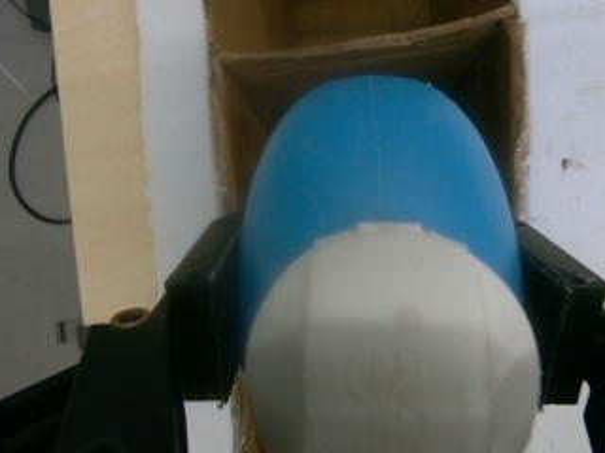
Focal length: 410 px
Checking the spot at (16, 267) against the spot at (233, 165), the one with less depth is the spot at (233, 165).
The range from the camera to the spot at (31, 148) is 1127 mm.
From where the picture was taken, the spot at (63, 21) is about 358 mm away.
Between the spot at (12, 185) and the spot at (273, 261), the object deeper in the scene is the spot at (12, 185).
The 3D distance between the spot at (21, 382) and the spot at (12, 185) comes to 548 mm.
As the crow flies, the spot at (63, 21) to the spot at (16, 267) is 1027 mm.
